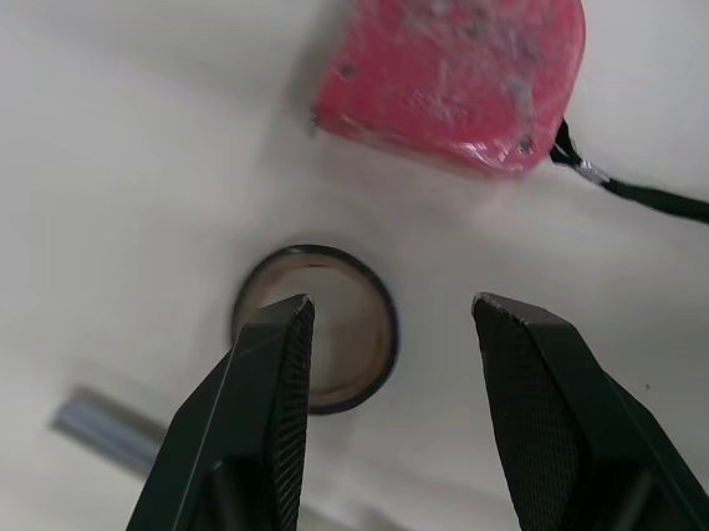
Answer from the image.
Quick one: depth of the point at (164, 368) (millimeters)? 126 millimeters
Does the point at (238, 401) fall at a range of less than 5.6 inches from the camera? Yes
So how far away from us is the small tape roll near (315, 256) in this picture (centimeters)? 12.5 centimeters
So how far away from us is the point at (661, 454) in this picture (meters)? 0.063 meters
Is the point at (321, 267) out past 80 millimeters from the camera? Yes
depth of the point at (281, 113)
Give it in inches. 5.1 inches
